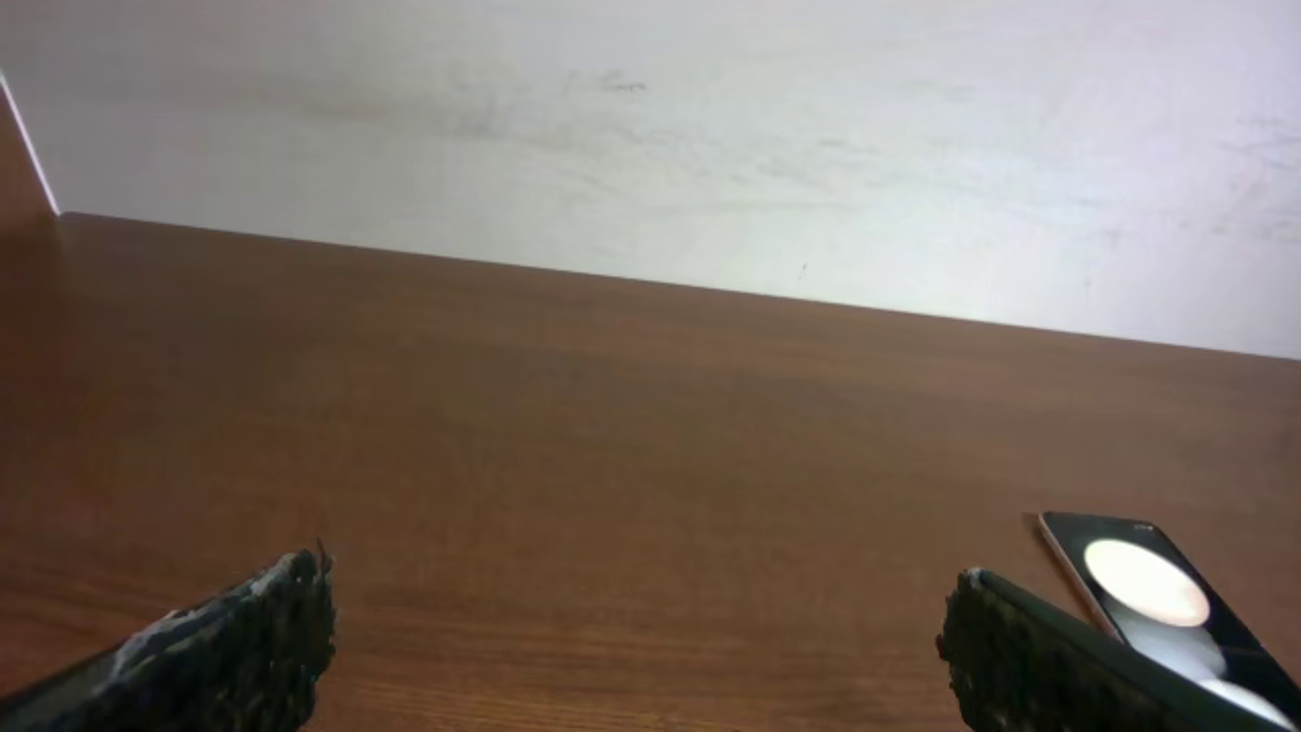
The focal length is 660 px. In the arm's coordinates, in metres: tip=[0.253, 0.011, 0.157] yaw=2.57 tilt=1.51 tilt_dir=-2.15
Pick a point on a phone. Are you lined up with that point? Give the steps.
Phone: pixel (1159, 608)
Where the gripper would land if lowered vertically: below the image
Gap right in the image: about 0.274 m
Gap up in the image: about 0.160 m
Image right, in the arm's axes = (cos(yaw), sin(yaw)) = (cos(2.57), sin(2.57)) = (-0.841, 0.541)
Image up, in the arm's axes = (-sin(yaw), cos(yaw)) = (-0.541, -0.841)
Move = gap right * image right + gap up * image up = 0.274 * (-0.841, 0.541) + 0.160 * (-0.541, -0.841) = (-0.317, 0.014) m
Goal = tip + move = (0.253, 0.011) + (-0.317, 0.014) = (-0.064, 0.025) m
Distance to move = sqrt((-0.317)^2 + 0.014^2) = 0.317 m
Lined up (within 0.02 m)? 0.317 >= 0.02, so no
